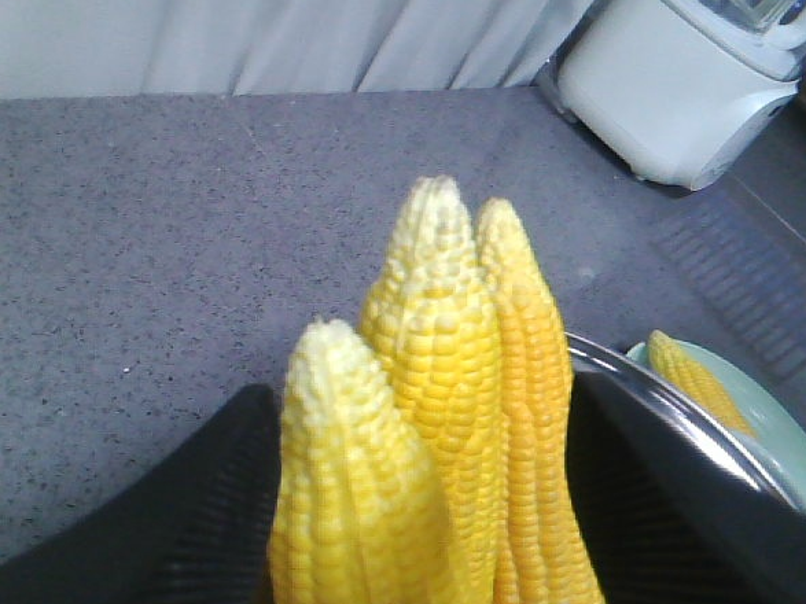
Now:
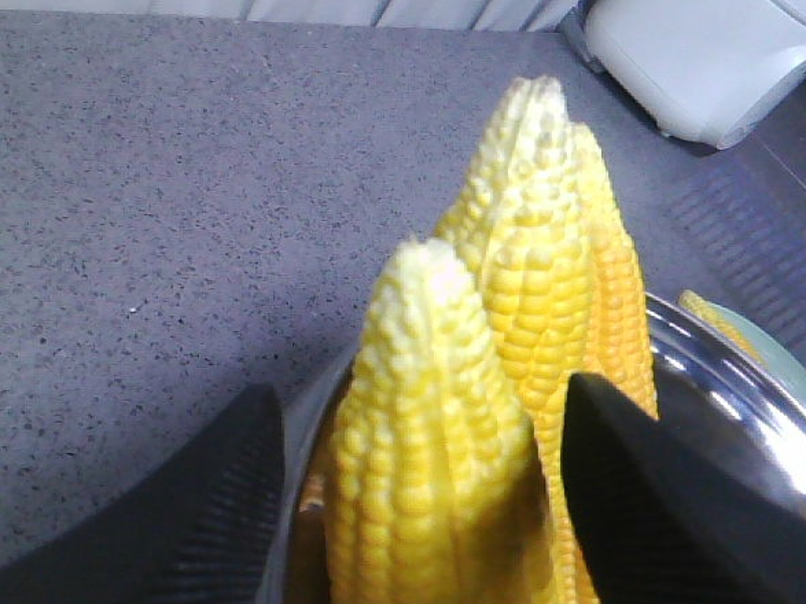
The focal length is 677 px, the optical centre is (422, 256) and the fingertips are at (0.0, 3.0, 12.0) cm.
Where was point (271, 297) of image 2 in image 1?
[255, 352]
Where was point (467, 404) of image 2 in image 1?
[367, 451]
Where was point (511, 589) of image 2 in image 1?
[416, 603]
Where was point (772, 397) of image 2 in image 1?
[697, 421]
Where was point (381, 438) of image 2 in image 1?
[300, 482]
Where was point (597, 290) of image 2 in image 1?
[521, 344]
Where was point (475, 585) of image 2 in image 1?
[382, 600]
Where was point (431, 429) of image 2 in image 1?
[338, 473]
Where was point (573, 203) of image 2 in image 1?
[473, 277]
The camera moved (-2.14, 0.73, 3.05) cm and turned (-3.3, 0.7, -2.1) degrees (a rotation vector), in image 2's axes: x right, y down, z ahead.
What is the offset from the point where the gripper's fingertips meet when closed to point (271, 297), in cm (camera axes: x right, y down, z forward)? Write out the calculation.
Same point in image 1: (255, 352)
Lens distortion: small
Without the rotation = (255, 352) rotated by (3.3, -0.7, 2.1) degrees = (245, 306)
Shift in x = 245 - 271 = -26 px
Pixels from centre = 245 - 422 = -177 px
Depth = (focal length × move right - pixels from centre × move ahead) / shift = (677 × (-2.14) - (-177) × 3.05) / (-26) = (-1448.78 - (-539.85)) / (-26) = -908.93 / (-26) = 35.0 cm
Right of the camera = (x - centre x) × depth / focal length = (271 - 422) × 35.0 / 677 = -7.8 cm
Down from the camera = (y - centre y) × depth / focal length = (297 - 256) × 35.0 / 677 = 2.1 cm
Offset = (right, down, depth) - fingertips = (-7.8, 2.1, 35.0) - (0.0, 3.0, 12.0) = (-7.8, -0.9, 23.0) cm
Is that point where the fingertips would close? no
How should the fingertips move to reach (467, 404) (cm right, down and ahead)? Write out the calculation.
Same point in image 1: (367, 451)
Lens distortion: small
Without the rotation = (367, 451) rotated by (3.3, -0.7, 2.1) degrees = (353, 407)
Shift in x = 353 - 467 = -114 px
Pixels from centre = 353 - 422 = -69 px
Depth = (focal length × move right - pixels from centre × move ahead) / shift = (677 × (-2.14) - (-69) × 3.05) / (-114) = (-1448.78 - (-210.45)) / (-114) = -1238.33 / (-114) = 10.9 cm
Right of the camera = (x - centre x) × depth / focal length = (467 - 422) × 10.9 / 677 = 0.7 cm
Down from the camera = (y - centre y) × depth / focal length = (404 - 256) × 10.9 / 677 = 2.4 cm
Offset = (right, down, depth) - fingertips = (0.7, 2.4, 10.9) - (0.0, 3.0, 12.0) = (0.7, -0.6, -1.1) cm
Is that point where the fingertips would close? maybe
